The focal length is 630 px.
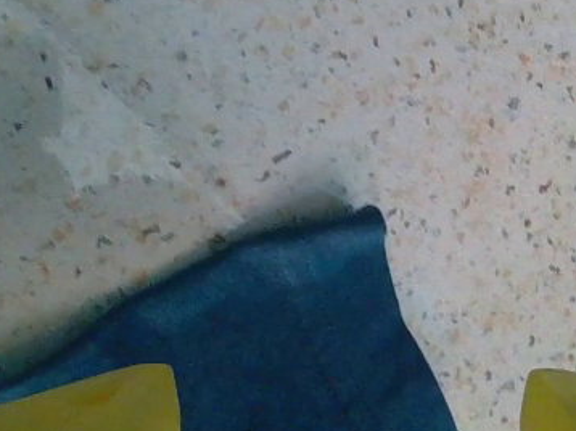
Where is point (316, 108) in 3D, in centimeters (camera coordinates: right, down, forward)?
(0.7, -2.5, 14.4)

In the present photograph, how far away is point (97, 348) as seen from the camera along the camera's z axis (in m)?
0.129

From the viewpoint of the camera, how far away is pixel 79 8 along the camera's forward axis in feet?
0.391

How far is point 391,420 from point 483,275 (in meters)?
0.048

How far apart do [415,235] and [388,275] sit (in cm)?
1.7

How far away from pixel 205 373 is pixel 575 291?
121mm

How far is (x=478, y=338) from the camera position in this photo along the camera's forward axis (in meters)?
0.178

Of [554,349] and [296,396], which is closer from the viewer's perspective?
[296,396]

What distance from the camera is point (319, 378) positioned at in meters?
0.150

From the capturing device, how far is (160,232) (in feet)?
0.438

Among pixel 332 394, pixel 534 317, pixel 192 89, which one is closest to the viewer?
pixel 192 89

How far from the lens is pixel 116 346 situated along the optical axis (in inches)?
5.14

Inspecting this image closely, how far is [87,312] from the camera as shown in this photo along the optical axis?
0.130m

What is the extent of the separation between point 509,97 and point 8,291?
13.1 cm

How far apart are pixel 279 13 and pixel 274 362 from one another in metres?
0.078

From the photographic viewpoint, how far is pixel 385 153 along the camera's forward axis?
15.4 cm

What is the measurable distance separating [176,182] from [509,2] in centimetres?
10.2

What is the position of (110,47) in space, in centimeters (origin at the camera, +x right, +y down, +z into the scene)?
(-3.4, -3.3, 12.3)

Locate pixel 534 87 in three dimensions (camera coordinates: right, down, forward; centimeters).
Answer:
(7.0, -3.6, 17.1)

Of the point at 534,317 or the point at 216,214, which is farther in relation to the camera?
the point at 534,317

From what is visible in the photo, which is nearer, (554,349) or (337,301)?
(337,301)

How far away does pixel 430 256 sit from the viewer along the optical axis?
0.166 meters

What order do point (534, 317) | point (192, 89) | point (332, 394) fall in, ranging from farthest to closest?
1. point (534, 317)
2. point (332, 394)
3. point (192, 89)
